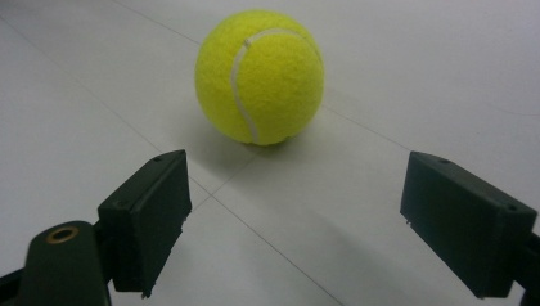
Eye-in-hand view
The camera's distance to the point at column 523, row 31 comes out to 243 mm.
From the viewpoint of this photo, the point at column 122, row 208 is 62 mm away.
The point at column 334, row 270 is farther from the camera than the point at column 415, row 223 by 28 mm.
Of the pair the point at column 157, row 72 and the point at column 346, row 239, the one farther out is the point at column 157, row 72.
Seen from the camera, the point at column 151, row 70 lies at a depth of 213 mm.
